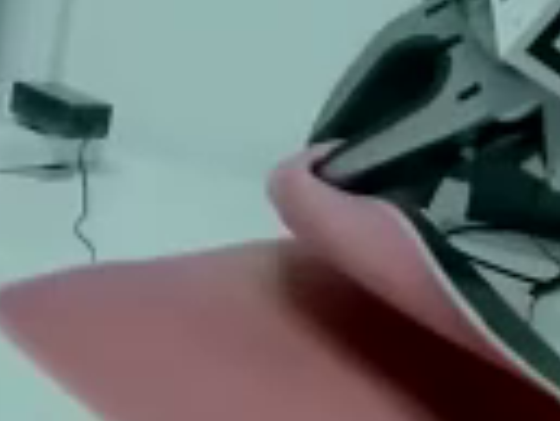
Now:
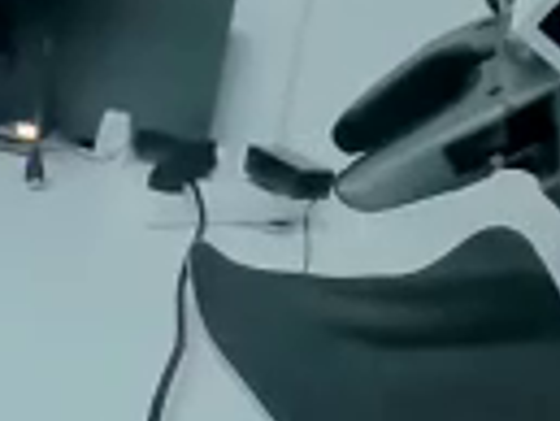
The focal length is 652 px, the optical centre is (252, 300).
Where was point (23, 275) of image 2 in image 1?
out of view
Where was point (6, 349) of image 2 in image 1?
out of view
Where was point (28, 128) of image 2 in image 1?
out of view
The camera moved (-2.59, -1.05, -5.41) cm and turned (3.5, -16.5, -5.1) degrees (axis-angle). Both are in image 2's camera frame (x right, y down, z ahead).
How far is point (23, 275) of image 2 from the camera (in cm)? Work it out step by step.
Same point in image 1: out of view, so can't triangulate
Estimated depth ≈ 45.2 cm
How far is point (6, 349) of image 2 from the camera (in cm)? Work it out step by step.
Same point in image 1: out of view, so can't triangulate
Estimated depth ≈ 36.1 cm
